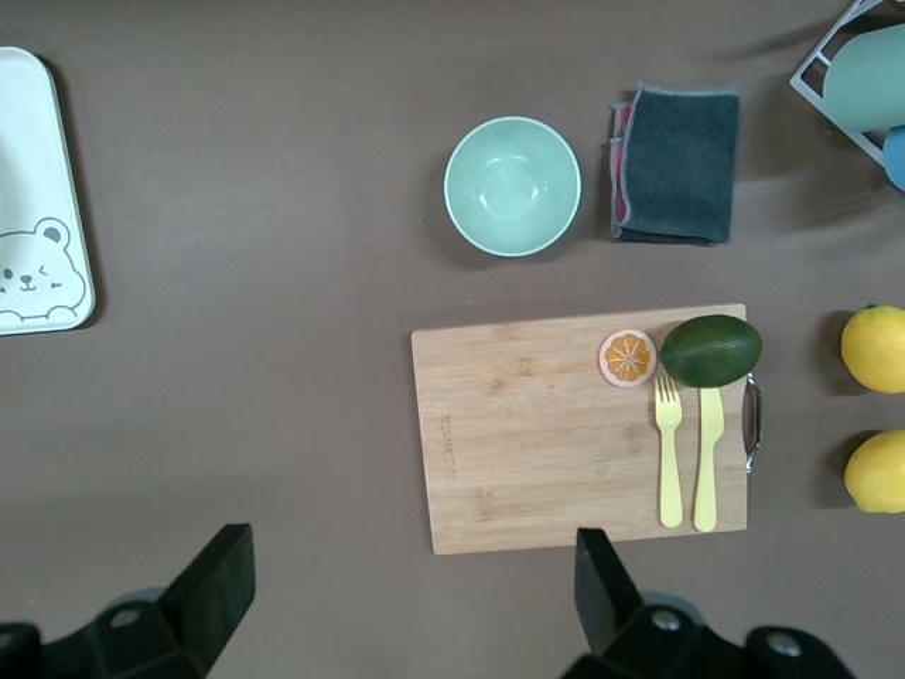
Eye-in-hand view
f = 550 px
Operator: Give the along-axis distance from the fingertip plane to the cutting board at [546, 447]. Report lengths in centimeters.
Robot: Looks like 38.4 cm.
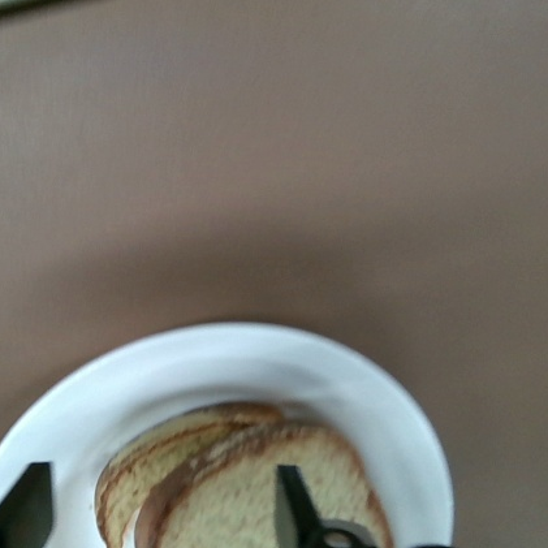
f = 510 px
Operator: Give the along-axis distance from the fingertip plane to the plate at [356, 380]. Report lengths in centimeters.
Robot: Looks like 5.6 cm.
